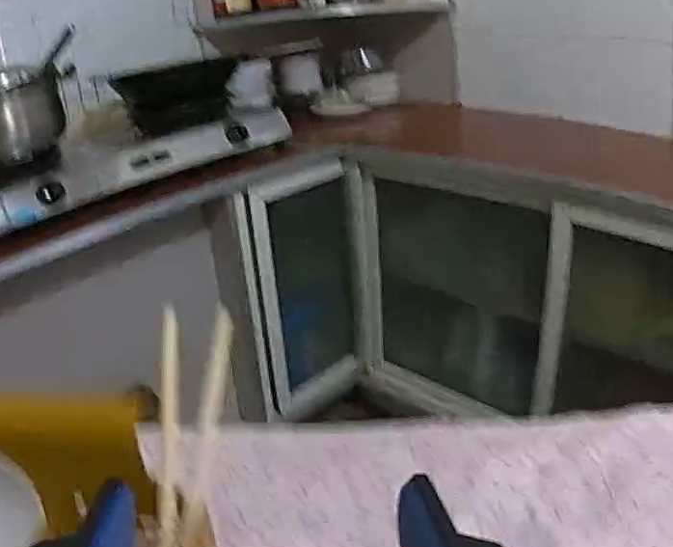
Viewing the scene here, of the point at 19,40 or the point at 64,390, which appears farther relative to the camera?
the point at 19,40

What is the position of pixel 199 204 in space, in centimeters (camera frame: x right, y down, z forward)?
(-28.1, -14.6, 120.3)

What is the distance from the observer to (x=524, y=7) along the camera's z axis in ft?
4.836

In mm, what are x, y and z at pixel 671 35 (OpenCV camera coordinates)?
(842, -601, 1219)

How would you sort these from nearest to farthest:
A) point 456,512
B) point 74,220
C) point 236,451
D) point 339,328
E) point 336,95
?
point 456,512, point 236,451, point 74,220, point 339,328, point 336,95

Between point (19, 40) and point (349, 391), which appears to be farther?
point (349, 391)

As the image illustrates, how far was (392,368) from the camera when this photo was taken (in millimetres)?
1548

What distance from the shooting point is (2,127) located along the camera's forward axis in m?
0.952

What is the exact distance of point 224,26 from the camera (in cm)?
161.5

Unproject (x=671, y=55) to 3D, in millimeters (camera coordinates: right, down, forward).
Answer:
(846, -554, 1242)

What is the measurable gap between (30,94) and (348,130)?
0.779 meters

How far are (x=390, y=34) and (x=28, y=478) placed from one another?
5.967 ft

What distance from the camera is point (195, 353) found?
127.7 cm

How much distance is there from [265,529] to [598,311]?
35.14 inches

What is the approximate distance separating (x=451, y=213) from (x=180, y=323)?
62.2cm

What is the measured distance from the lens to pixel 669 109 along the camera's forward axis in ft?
4.276

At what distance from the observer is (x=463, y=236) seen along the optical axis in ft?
4.119

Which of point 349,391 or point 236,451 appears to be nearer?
point 236,451

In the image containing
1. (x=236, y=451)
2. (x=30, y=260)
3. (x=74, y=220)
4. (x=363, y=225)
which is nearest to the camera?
(x=236, y=451)

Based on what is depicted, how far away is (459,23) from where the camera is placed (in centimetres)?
163.5

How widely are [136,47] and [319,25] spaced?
0.598 m

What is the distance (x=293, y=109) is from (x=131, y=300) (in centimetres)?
92.8

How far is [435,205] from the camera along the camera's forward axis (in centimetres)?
127.0
